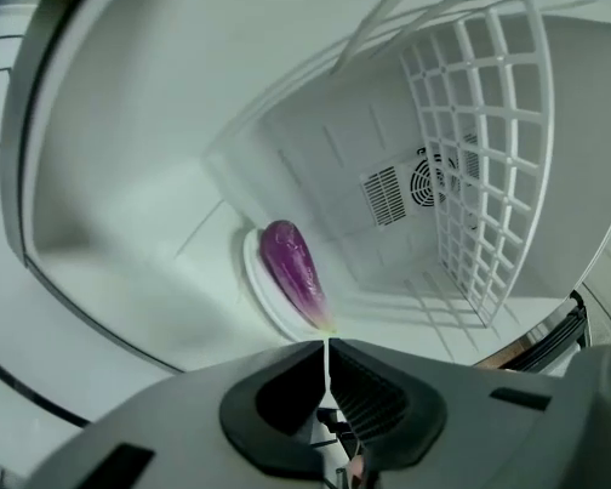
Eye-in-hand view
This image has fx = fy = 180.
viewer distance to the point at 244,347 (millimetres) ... 132
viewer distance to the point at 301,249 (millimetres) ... 187
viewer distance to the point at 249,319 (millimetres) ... 150
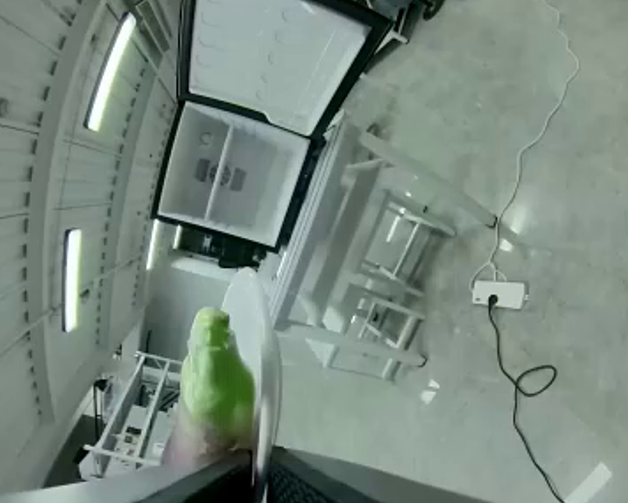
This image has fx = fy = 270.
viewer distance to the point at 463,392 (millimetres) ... 933
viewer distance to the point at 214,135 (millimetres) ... 989
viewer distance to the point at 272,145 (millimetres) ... 1035
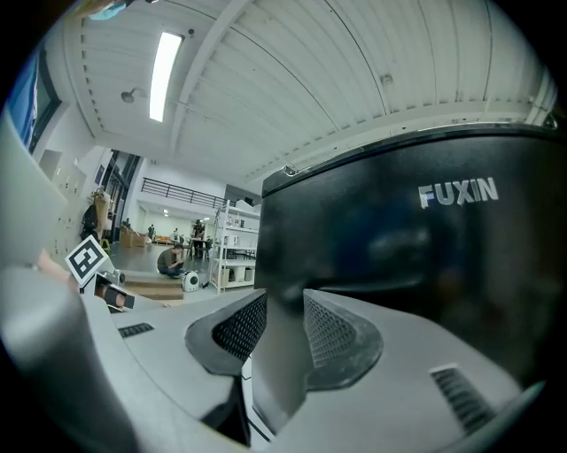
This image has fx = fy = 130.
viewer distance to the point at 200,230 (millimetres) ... 3986
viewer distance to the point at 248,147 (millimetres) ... 2289
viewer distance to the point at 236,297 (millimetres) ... 87
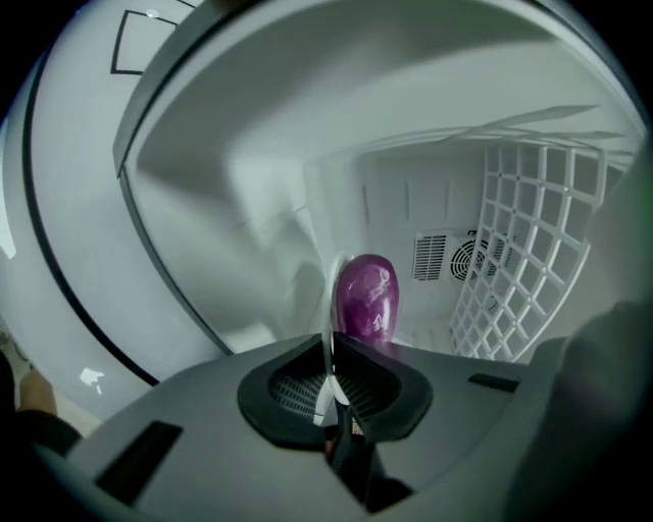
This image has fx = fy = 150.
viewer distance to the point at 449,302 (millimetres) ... 253
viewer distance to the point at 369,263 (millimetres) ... 115
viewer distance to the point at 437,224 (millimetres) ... 195
